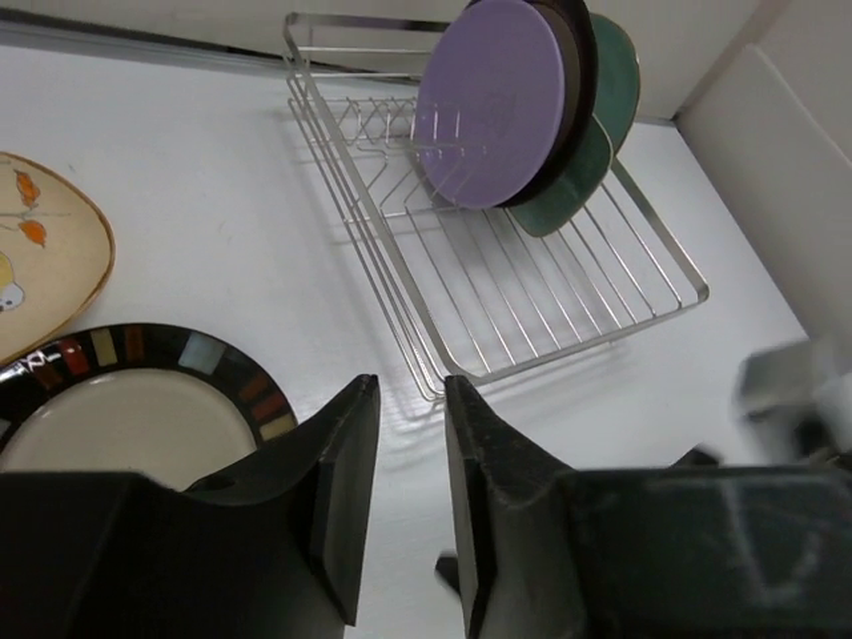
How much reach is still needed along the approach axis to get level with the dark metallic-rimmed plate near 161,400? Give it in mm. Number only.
114
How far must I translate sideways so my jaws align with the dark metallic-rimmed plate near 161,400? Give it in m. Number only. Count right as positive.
-0.188
